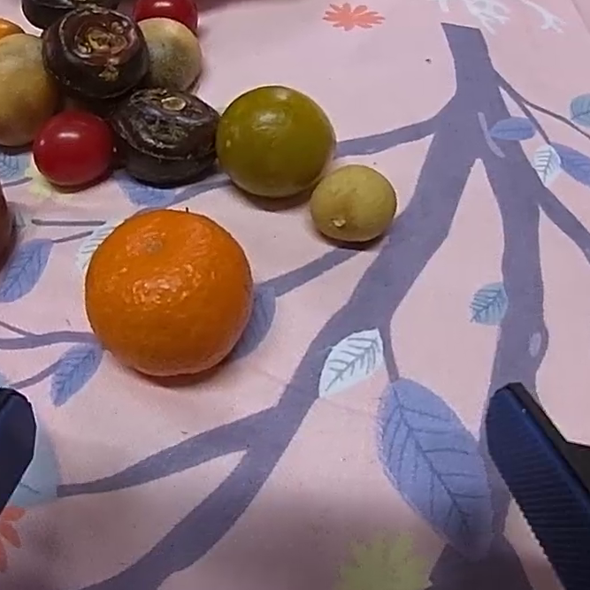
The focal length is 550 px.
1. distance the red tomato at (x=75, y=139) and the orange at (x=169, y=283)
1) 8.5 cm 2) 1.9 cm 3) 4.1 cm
1) 8.5 cm
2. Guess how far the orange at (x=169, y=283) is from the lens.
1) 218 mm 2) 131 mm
2) 131 mm
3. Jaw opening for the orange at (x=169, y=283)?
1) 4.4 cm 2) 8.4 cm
1) 4.4 cm
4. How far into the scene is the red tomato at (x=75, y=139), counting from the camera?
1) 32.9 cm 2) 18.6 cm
2) 18.6 cm
